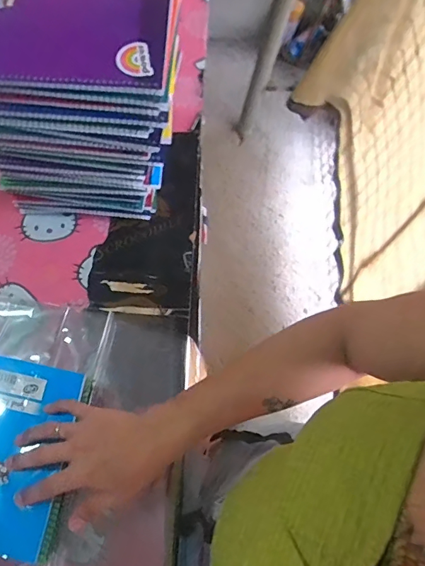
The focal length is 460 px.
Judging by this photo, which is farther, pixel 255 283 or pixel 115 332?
pixel 255 283

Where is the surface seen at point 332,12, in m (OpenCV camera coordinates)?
(0.482, -1.148, 2.150)

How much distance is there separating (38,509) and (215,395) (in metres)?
0.221

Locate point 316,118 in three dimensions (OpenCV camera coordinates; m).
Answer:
(0.382, -0.640, 1.944)

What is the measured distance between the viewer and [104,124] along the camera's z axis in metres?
0.491

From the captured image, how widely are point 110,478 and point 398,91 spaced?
1.472m

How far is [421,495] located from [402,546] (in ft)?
0.086

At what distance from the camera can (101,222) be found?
2.166 feet

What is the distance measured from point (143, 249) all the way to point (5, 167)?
0.216 meters

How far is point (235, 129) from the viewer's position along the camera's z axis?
193.9 cm

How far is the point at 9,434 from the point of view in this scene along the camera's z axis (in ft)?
1.520

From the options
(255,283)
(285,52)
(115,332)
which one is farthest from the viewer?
(285,52)

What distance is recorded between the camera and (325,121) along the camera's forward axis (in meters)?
1.951

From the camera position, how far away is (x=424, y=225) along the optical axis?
46.83 inches

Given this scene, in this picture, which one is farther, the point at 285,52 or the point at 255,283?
the point at 285,52

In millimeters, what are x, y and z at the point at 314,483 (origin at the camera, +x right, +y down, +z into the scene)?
(60, 124, 288)

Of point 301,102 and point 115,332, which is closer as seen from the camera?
point 115,332

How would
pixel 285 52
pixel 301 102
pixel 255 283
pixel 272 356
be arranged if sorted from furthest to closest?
pixel 285 52 → pixel 301 102 → pixel 255 283 → pixel 272 356

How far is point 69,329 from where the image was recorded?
58.4cm

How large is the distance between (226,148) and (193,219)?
1321 mm

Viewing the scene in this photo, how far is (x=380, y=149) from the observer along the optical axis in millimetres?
1589

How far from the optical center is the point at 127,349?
22.78 inches

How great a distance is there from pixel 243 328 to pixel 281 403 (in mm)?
1175
